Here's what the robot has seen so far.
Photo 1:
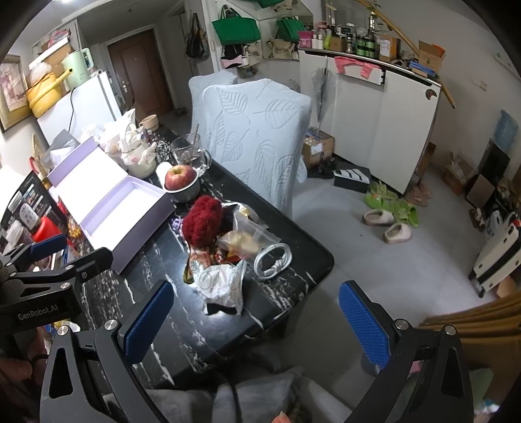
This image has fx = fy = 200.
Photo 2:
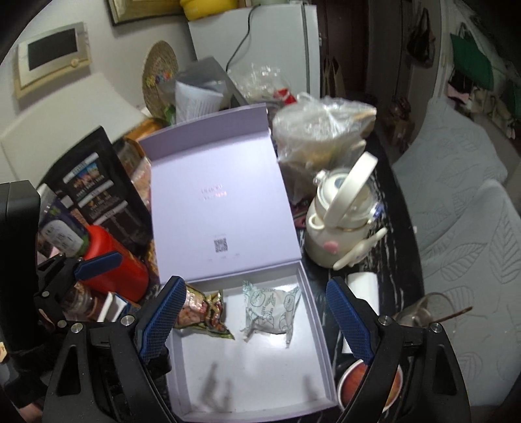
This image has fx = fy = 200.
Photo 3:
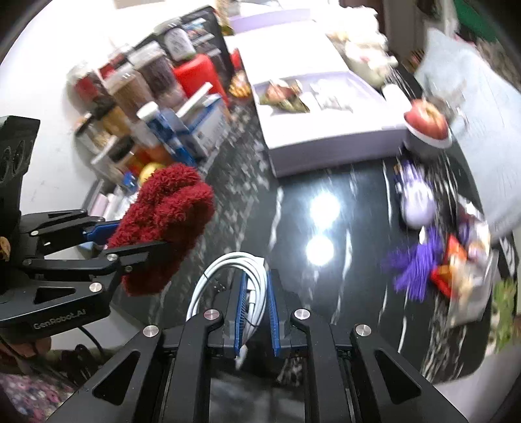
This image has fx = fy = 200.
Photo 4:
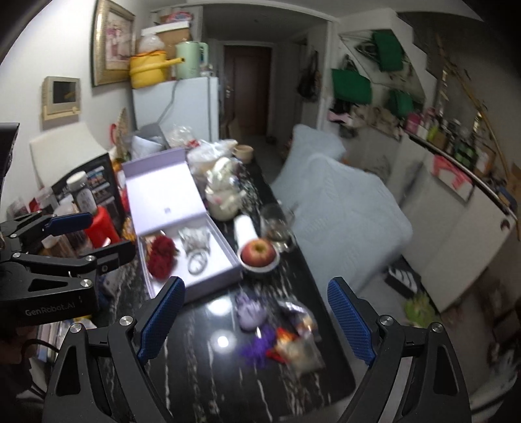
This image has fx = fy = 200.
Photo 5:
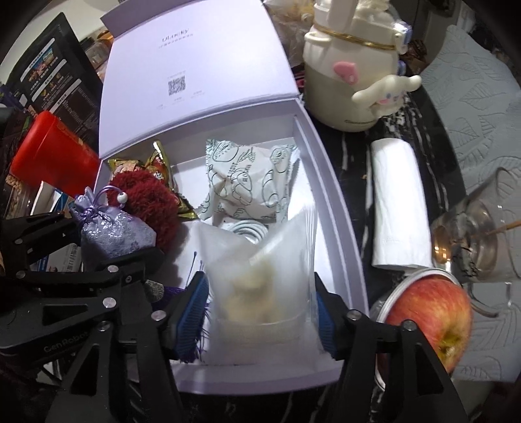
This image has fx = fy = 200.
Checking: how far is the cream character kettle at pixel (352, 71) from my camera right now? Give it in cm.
Approximately 11.5 cm
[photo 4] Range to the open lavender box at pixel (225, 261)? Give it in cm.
Approximately 52.5 cm
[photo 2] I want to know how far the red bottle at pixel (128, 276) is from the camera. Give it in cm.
Approximately 29.5 cm
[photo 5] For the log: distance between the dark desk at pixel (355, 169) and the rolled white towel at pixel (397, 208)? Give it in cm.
Approximately 6.5 cm
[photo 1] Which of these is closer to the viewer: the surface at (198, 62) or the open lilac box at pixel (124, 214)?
The open lilac box at pixel (124, 214)
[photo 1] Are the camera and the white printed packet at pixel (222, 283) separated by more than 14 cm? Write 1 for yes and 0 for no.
1
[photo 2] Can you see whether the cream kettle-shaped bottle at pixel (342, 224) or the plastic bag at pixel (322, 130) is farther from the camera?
The plastic bag
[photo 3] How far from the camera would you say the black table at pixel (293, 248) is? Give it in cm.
Approximately 24.3 cm
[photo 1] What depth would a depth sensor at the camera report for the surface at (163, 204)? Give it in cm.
Approximately 44.3 cm
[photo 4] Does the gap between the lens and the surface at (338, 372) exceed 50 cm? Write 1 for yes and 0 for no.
0
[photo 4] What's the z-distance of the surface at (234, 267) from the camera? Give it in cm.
Approximately 44.9 cm
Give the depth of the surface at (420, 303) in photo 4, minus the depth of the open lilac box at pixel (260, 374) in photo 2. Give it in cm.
81.5 cm
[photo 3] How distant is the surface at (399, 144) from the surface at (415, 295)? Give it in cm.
Approximately 22.7 cm
